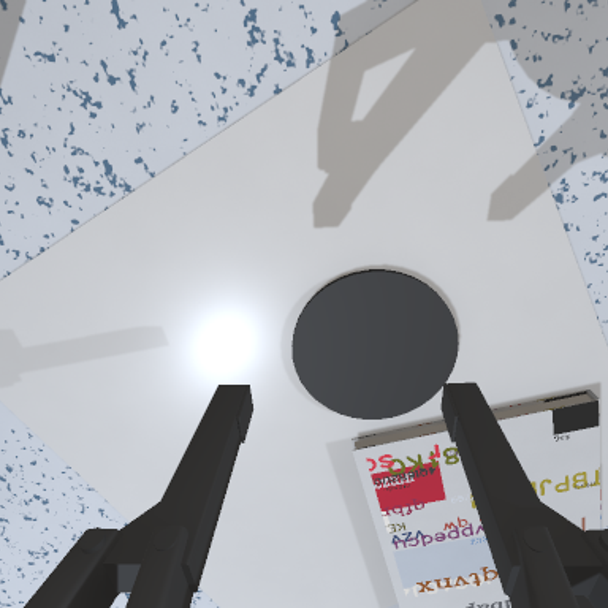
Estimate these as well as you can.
The straight-line distance between the gripper tips and the coaster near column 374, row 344 is 7.9 cm.
The straight-line distance between the gripper tips and the book is 15.6 cm.
The straight-line distance between the gripper tips and point column 528, row 78 is 15.0 cm.
The straight-line distance between the gripper tips and point column 160, row 72 is 15.1 cm.
The straight-line distance between the gripper tips and point column 317, row 518 is 16.8 cm.
